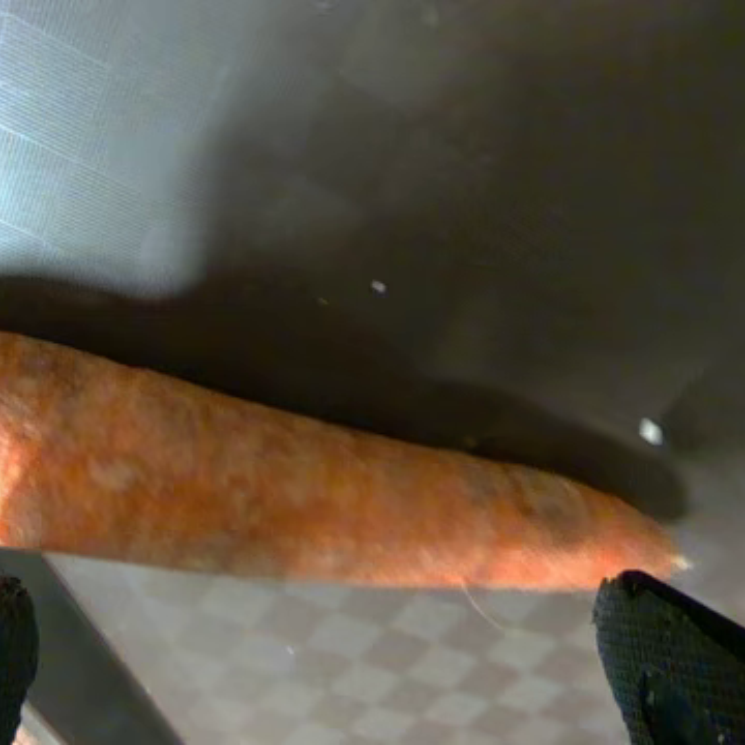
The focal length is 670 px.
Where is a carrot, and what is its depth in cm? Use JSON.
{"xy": [23, 445], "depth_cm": 8.1}
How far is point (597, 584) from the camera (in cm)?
11.2
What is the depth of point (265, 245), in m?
0.094
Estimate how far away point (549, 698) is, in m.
0.158
